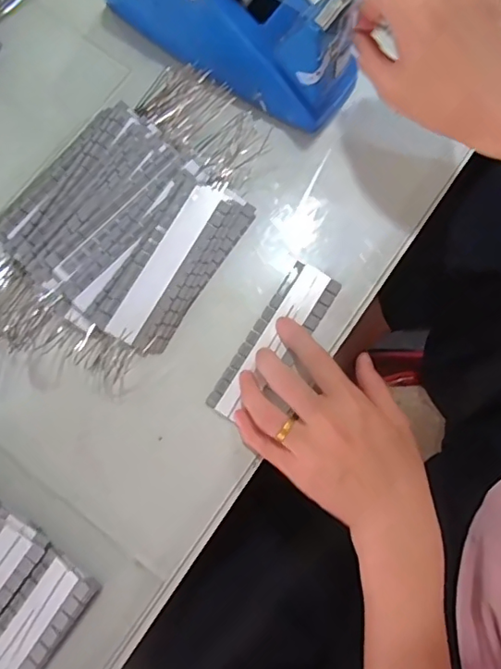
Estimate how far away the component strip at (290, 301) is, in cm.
39.5
